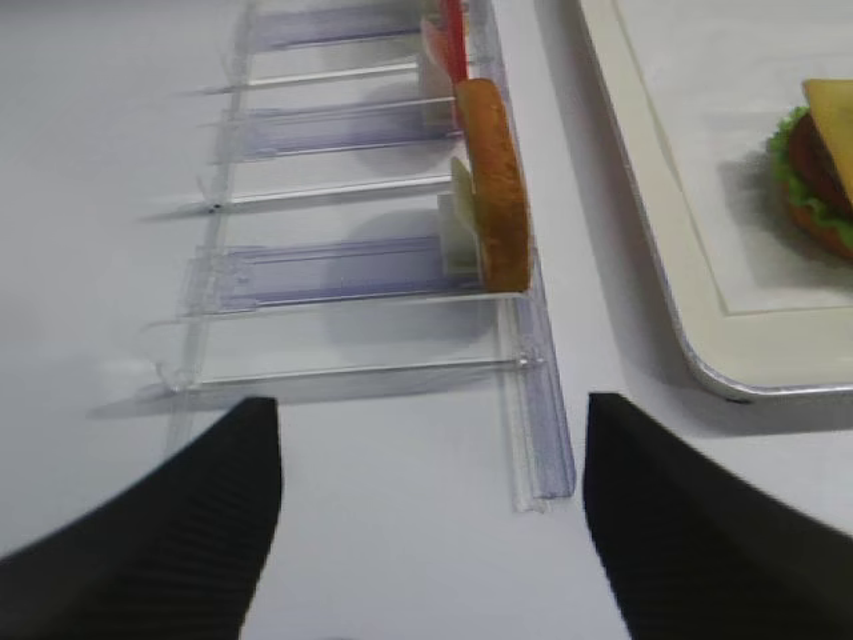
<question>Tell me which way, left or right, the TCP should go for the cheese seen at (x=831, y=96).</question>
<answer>right</answer>
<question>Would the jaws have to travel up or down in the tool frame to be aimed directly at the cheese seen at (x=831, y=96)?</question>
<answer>up</answer>
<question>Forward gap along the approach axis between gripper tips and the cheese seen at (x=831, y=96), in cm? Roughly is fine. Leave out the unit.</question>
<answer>23</answer>
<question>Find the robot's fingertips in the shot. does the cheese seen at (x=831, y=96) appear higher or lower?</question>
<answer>higher</answer>
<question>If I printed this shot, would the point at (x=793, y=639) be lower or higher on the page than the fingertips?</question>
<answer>lower</answer>
